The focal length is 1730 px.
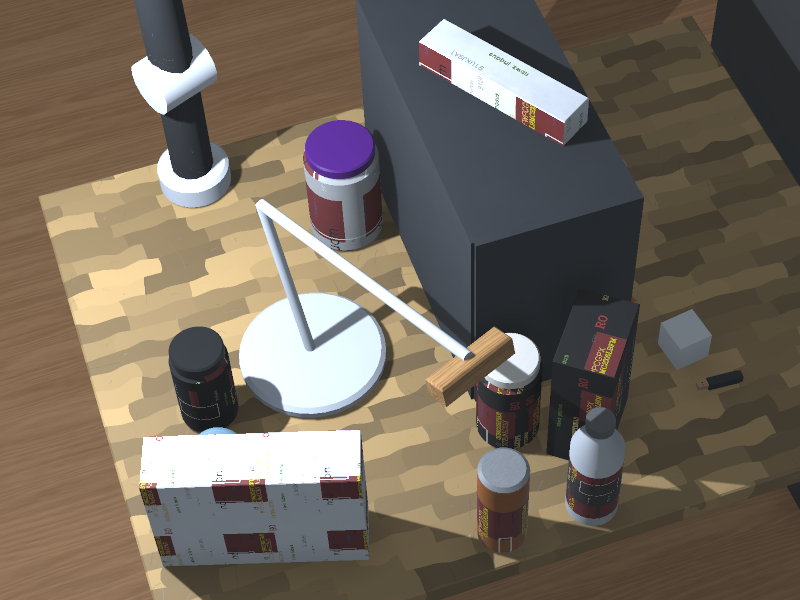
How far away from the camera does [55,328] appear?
2.780 m

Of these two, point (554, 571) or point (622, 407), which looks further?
point (554, 571)

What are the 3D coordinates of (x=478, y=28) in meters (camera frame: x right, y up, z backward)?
(0.086, 0.296, -1.885)

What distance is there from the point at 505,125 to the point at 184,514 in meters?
0.518

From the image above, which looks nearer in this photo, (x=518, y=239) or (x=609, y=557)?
(x=518, y=239)

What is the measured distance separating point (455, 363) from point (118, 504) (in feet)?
3.585

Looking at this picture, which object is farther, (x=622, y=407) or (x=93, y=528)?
(x=93, y=528)

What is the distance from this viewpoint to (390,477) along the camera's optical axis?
1882mm

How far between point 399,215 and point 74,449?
84.6 centimetres

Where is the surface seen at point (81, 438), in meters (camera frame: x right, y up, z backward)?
(-0.489, -0.213, -2.655)

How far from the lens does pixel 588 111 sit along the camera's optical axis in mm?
1808

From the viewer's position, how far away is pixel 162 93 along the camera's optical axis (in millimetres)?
1946

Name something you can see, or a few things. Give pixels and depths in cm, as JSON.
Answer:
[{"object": "box", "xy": [503, 82], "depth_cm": 178.6}, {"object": "jar", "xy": [203, 379], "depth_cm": 183.6}]

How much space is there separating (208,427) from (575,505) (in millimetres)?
412

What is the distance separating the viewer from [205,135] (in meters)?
2.058

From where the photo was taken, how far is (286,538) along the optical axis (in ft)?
5.846

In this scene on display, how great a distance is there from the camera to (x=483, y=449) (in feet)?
6.230

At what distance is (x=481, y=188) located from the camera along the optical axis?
1751mm
